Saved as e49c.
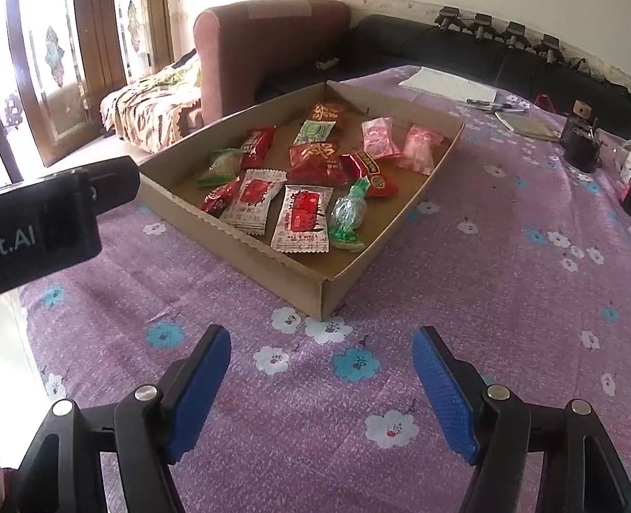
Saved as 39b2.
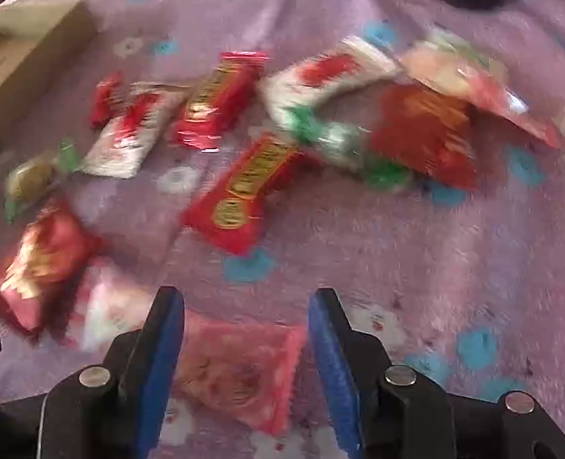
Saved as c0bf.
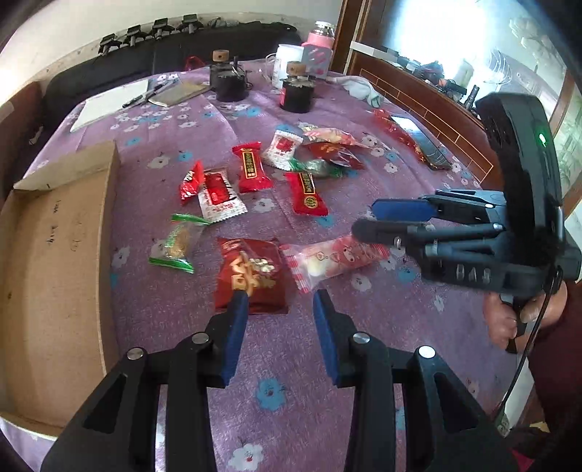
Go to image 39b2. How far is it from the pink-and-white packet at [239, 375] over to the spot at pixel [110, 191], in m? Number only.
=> 0.120
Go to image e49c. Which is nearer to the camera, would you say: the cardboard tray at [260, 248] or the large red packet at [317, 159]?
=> cardboard tray
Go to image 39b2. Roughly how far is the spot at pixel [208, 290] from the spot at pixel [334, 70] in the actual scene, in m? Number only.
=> 0.138
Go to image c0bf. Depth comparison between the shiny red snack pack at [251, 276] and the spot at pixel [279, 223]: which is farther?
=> spot at pixel [279, 223]
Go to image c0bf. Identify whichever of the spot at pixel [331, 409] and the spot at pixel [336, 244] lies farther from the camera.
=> spot at pixel [336, 244]
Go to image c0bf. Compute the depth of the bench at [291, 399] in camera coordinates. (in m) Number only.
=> 0.123
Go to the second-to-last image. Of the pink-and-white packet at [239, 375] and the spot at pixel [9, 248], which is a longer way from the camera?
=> spot at pixel [9, 248]
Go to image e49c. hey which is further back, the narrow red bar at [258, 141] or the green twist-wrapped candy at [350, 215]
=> narrow red bar
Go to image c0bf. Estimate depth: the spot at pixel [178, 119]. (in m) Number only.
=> 0.299
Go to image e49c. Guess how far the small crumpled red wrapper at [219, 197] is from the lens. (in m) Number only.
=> 0.228
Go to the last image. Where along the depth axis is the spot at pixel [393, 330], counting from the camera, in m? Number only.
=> 0.159
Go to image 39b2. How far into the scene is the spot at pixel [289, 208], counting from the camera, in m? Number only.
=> 0.185
